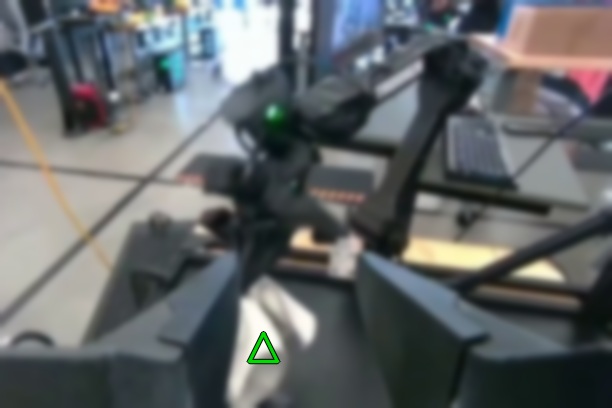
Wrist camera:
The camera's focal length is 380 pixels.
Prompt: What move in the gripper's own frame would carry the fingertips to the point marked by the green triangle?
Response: Left by 0.014 m, down by 0.222 m, forward by 0.234 m

